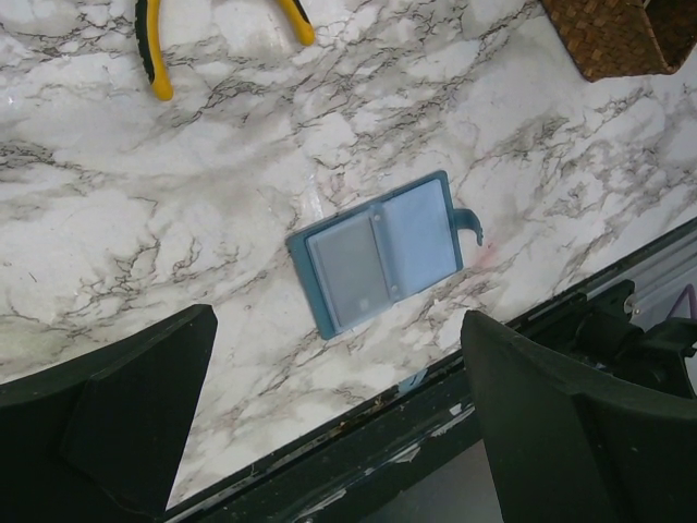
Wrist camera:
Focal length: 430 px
[request] Guess how far the surface at [488, 439] is from the lens. (in mm)
[reply] 119 millimetres
[request] Which one is less deep in the scene, the surface at [413, 226] or the surface at [551, 389]?
[reply] the surface at [551, 389]
[request] Find the distance between the surface at [292, 227] and the camera. (in mm)
[reply] 337 millimetres
[request] What's the z-distance of the surface at [259, 294] from the camera in mm?
[reply] 342 millimetres
